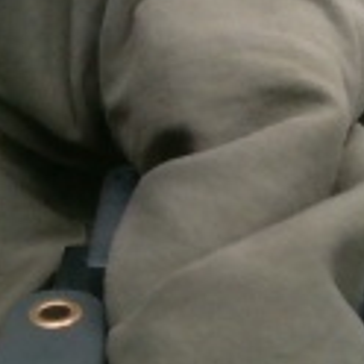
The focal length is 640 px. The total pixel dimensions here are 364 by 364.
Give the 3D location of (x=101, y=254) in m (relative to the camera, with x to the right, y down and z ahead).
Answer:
(-0.011, 0.010, 0.086)

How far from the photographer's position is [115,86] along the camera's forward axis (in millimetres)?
97

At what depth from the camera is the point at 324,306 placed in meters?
0.071

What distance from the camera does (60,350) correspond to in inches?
2.72

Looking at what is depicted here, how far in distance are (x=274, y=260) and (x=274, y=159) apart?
1.4 centimetres

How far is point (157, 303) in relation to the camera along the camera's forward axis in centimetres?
7.0

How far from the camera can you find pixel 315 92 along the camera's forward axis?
8.6cm

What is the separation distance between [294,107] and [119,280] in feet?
0.107

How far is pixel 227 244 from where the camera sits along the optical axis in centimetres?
7.6

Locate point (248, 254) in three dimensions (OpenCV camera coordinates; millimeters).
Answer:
(7, 8, 72)

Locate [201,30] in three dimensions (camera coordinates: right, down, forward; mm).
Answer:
(3, -21, 90)

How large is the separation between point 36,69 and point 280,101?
1.77 inches

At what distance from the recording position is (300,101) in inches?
3.37

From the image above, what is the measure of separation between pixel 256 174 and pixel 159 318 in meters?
0.022

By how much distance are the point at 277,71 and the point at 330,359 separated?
0.125 ft

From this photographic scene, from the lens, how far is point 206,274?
7.1cm

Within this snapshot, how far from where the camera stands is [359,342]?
70 millimetres
